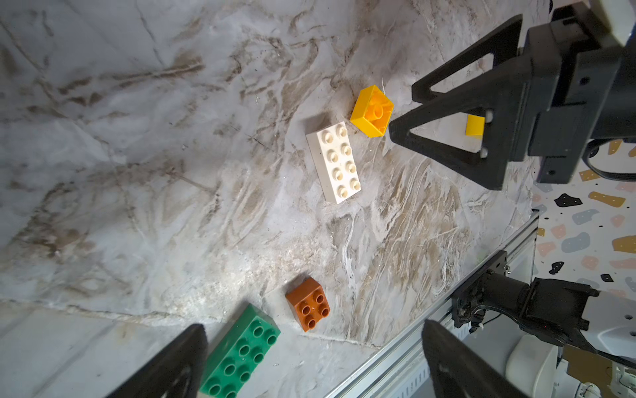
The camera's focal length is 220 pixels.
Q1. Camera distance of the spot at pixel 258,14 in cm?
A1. about 17.1 centimeters

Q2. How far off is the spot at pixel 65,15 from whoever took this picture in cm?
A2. about 12.1 centimeters

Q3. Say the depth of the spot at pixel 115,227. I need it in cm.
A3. about 14.4 centimeters

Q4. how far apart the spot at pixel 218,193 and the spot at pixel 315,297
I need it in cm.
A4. about 12.2 centimeters

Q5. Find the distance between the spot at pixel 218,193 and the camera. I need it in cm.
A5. about 17.3 centimeters

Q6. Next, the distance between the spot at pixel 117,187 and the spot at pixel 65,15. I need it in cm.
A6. about 8.9 centimeters

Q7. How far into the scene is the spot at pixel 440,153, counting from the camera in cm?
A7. about 15.7 centimeters

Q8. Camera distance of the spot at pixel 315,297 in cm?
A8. about 21.0 centimeters

